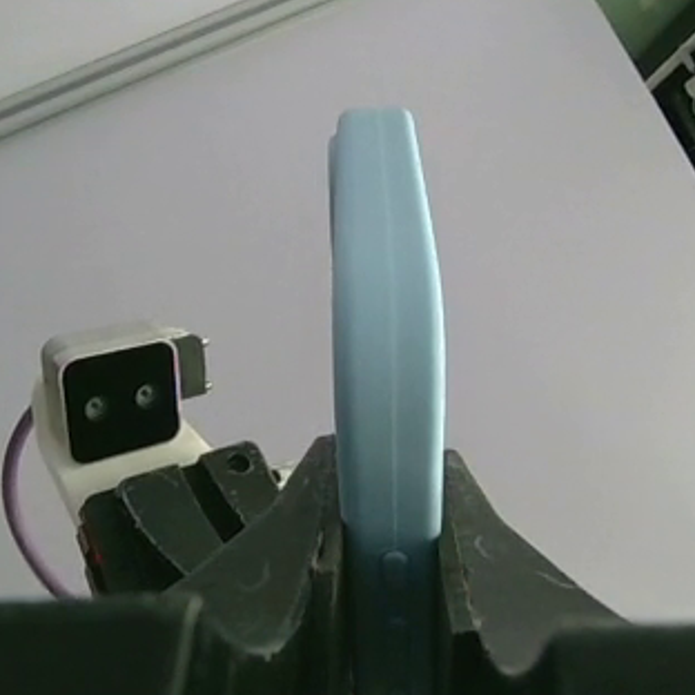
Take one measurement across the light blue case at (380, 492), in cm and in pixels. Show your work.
True span ≈ 1.1 cm
Opposite edges: (342, 493), (442, 491)
Span in pixels = √((442 - 342)² + (493 - 491)²) = 100 px
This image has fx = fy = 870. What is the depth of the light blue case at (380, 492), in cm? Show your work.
Depth = focal length · true span / span in pixels = 870 · 1.1 / 100 = 9.6 cm
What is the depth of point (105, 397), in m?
0.296
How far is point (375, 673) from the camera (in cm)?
10.5
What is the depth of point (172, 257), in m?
0.888
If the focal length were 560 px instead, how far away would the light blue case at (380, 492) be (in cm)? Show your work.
Depth = focal length · true span / span in pixels = 560 · 1.1 / 100 = 6.2 cm
